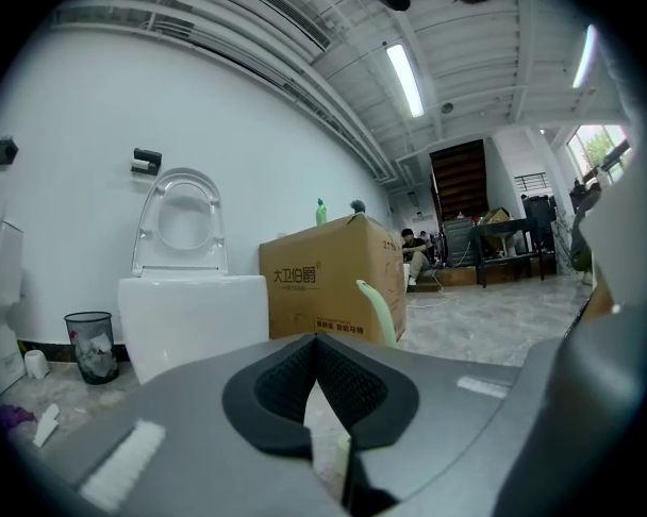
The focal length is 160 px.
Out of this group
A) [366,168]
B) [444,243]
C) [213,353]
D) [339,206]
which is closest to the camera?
[213,353]

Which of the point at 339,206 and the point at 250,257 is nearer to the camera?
the point at 250,257

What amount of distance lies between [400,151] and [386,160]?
0.52m

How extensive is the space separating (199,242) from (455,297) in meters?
2.38

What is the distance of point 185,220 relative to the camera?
0.59 metres

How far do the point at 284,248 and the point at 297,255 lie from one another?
125 mm

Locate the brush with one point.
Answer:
(345, 460)

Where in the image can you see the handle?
(378, 306)

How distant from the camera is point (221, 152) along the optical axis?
0.93 meters

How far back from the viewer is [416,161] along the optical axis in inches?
119.44

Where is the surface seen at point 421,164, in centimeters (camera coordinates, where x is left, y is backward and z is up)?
(-233.8, -314.6, 221.2)

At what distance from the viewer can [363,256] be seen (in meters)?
0.61

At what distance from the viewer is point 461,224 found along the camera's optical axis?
93.03 inches

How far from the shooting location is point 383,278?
26.07 inches

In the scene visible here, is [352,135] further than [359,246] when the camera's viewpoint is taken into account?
Yes

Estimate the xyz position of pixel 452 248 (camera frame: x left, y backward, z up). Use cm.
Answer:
(-232.6, -246.4, 17.0)

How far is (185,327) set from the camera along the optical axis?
7.14 inches

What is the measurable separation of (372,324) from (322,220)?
618 mm

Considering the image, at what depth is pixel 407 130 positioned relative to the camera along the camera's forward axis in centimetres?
230.6
